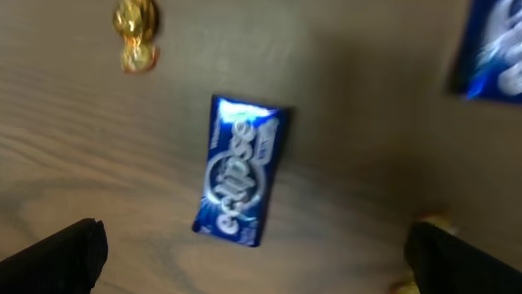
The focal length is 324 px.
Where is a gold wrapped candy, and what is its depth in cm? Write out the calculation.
Location: (134, 21)
Endpoints: (113, 18), (159, 21)
Apparent size = √((159 - 113)² + (21 - 18)²) = 46 px
Actual size ≈ 2.9 cm
Distance = focal length × actual size / apparent size = 324 × 2.9 / 46 = 20.4 cm
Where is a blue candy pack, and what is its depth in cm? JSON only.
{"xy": [239, 169], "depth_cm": 18.9}
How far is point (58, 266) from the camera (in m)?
0.075
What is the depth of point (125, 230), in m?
0.230
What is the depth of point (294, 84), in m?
0.194
